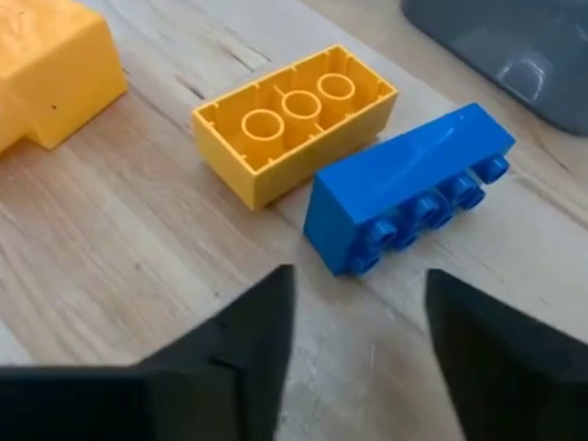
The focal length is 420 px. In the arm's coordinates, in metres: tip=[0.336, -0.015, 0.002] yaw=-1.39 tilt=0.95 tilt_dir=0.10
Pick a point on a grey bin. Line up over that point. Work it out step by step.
Grey bin: pixel (578, 38)
Going straight down, the gripper lands at: (351, 311)
Offset right in the picture ~ 0.083 m
Offset up in the picture ~ 0.096 m
Picture right, in the arm's axes = (cos(yaw), sin(yaw)) = (cos(-1.39), sin(-1.39)) = (0.180, -0.984)
Picture up, in the arm's axes = (-sin(yaw), cos(yaw)) = (0.984, 0.180)
Move = offset right * picture right + offset up * picture up = 0.083 * (0.180, -0.984) + 0.096 * (0.984, 0.180) = (0.109, -0.064) m
Target = tip + move = (0.336, -0.015) + (0.109, -0.064) = (0.445, -0.079) m
Length of the move = sqrt(0.109**2 + (-0.064)**2) = 0.126 m
Lined up before moving (within 0.02 m)? 0.126 >= 0.02, so no
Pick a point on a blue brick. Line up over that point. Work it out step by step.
Blue brick: pixel (405, 185)
Going straight down, the gripper lands at: (351, 311)
Offset right in the picture ~ 0.010 m
Offset up in the picture ~ 0.025 m
Picture right, in the arm's axes = (cos(yaw), sin(yaw)) = (cos(-1.39), sin(-1.39)) = (0.180, -0.984)
Picture up, in the arm's axes = (-sin(yaw), cos(yaw)) = (0.984, 0.180)
Move = offset right * picture right + offset up * picture up = 0.010 * (0.180, -0.984) + 0.025 * (0.984, 0.180) = (0.026, -0.005) m
Target = tip + move = (0.336, -0.015) + (0.026, -0.005) = (0.362, -0.020) m
Length of the move = sqrt(0.026**2 + (-0.005)**2) = 0.026 m
Lined up before moving (within 0.02 m)? 0.026 >= 0.02, so no
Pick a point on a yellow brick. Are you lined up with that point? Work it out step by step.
Yellow brick: pixel (294, 119)
Going straight down, the gripper lands at: (351, 311)
Offset right in the picture ~ -0.022 m
Offset up in the picture ~ 0.055 m
Picture right, in the arm's axes = (cos(yaw), sin(yaw)) = (cos(-1.39), sin(-1.39)) = (0.180, -0.984)
Picture up, in the arm's axes = (-sin(yaw), cos(yaw)) = (0.984, 0.180)
Move = offset right * picture right + offset up * picture up = -0.022 * (0.180, -0.984) + 0.055 * (0.984, 0.180) = (0.050, 0.032) m
Target = tip + move = (0.336, -0.015) + (0.050, 0.032) = (0.386, 0.017) m
Length of the move = sqrt(0.050**2 + 0.032**2) = 0.059 m
Lined up (within 0.02 m)? 0.059 >= 0.02, so no
